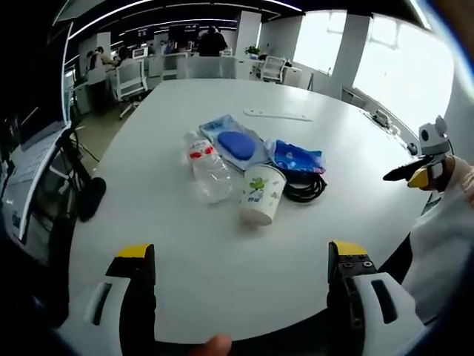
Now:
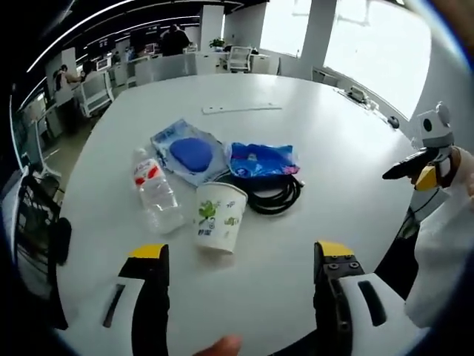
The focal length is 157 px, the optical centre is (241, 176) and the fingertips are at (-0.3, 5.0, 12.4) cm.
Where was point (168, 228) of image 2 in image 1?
[216, 198]
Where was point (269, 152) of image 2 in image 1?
[302, 153]
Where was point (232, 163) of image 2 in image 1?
[274, 156]
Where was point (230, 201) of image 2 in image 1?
[275, 180]
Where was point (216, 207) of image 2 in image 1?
[265, 182]
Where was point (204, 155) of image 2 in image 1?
[248, 147]
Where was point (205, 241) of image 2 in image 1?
[254, 206]
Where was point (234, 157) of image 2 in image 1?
[276, 152]
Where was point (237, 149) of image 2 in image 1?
[279, 146]
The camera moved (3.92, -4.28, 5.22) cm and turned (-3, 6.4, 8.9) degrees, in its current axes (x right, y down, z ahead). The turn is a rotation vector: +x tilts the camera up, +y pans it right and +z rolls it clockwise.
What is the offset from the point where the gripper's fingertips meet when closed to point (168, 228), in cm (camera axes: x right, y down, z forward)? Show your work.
Same point in image 1: (216, 198)
Lens distortion: too large to triangulate
Depth by eye ≈ 20.5 cm
Right of the camera ≈ -10.8 cm
Down from the camera ≈ 7.7 cm
From the fingertips = (right, down, depth) − fingertips = (-10.8, 7.7, 20.5) − (-0.3, 5.0, 12.4) = (-10.5, 2.7, 8.1) cm
Would closing now pinch that exact spot? no
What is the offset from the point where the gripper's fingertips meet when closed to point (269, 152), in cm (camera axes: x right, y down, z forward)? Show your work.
Same point in image 1: (302, 153)
Lens distortion: too large to triangulate
Depth by eye ≈ 29.7 cm
Right of the camera = (x − centre x) × depth ÷ focal length = (269 − 241) × 29.7 ÷ 157 = 5.3 cm
Down from the camera = (y − centre y) × depth ÷ focal length = (152 − 176) × 29.7 ÷ 157 = -4.5 cm
From the fingertips = (right, down, depth) − fingertips = (5.3, -4.5, 29.7) − (-0.3, 5.0, 12.4) = (5.6, -9.5, 17.3) cm
Would closing now pinch that exact spot? no
